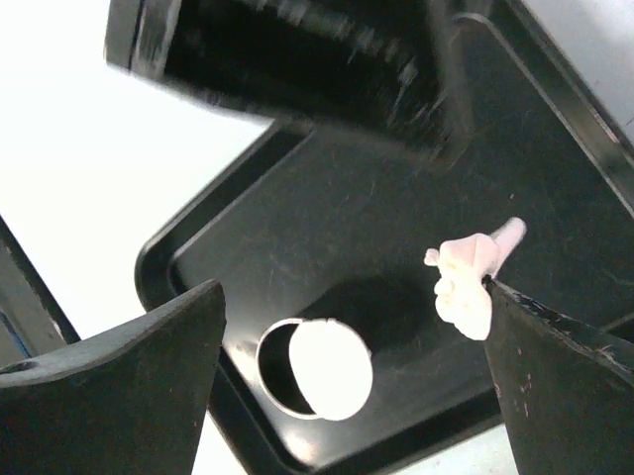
[request] Need the farther of the spot at <534, 389> and the spot at <529, 47> from the camera.
(A) the spot at <534, 389> (B) the spot at <529, 47>
[reply] (B)
[request] Need depth of the spot at <264, 327> from the camera.
(A) 34.3 cm (B) 119.9 cm (C) 18.4 cm (D) 64.2 cm
[reply] (A)
[request] Let me check the distance from the spot at <534, 389> to the spot at <529, 47>.
(A) 5.2 cm (B) 20.6 cm (C) 8.3 cm (D) 13.1 cm
[reply] (B)
[request] What is the distance between the spot at <165, 99> and the spot at <130, 370>, measured point to point?
(A) 21.4 cm (B) 46.7 cm (C) 31.6 cm
[reply] (C)
[request] Where along the depth axis is the spot at <217, 148>, counting from the camera?
(A) 49.9 cm (B) 34.3 cm
[reply] (B)
[request] Estimate how far from the lens the spot at <130, 370> is.
(A) 5.2 cm (B) 8.9 cm
[reply] (B)
